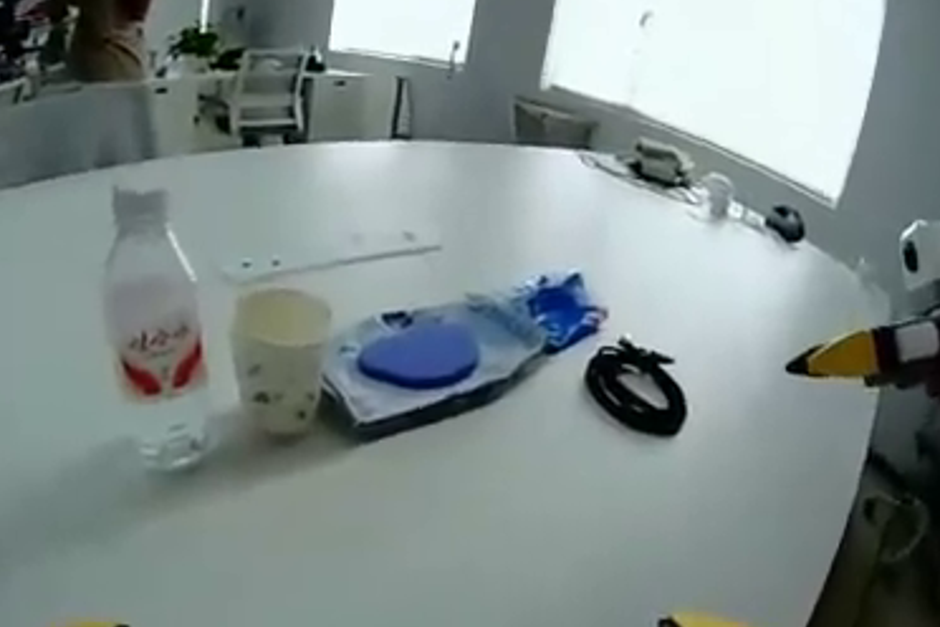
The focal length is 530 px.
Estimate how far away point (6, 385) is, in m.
0.357
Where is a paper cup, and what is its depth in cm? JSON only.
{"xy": [281, 324], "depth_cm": 34.7}
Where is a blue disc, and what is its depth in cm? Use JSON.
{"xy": [433, 355], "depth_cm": 44.3}
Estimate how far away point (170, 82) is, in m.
2.547
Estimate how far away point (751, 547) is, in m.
0.324
